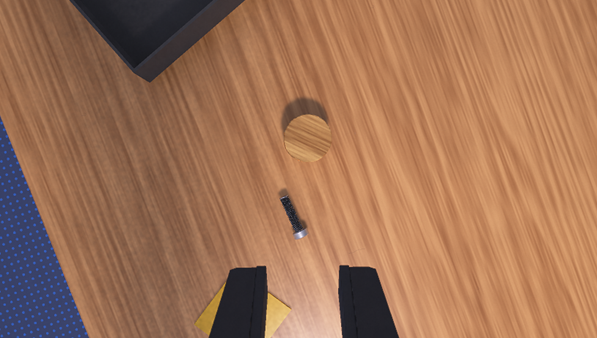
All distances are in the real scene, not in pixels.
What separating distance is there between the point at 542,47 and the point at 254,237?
0.919 feet

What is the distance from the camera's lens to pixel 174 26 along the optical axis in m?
0.397

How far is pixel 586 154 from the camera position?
16.50 inches

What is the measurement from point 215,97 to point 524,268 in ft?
0.945

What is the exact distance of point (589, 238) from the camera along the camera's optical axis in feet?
1.380

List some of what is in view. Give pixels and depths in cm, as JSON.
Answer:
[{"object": "bolt", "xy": [293, 218], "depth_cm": 40.0}, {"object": "cylinder", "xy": [307, 138], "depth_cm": 38.4}]

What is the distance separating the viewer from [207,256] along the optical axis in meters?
0.405

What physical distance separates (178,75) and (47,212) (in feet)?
0.492

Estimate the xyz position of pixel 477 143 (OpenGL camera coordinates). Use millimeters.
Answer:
(146, 21, -414)

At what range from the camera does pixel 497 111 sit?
1.360 ft

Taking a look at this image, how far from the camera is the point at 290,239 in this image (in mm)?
408

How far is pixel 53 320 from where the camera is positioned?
4.158ft

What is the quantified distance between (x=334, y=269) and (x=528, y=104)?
0.207 m

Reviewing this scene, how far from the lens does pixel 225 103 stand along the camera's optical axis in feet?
1.323

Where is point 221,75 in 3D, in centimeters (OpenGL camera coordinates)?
(-6.2, 7.5, -40.3)
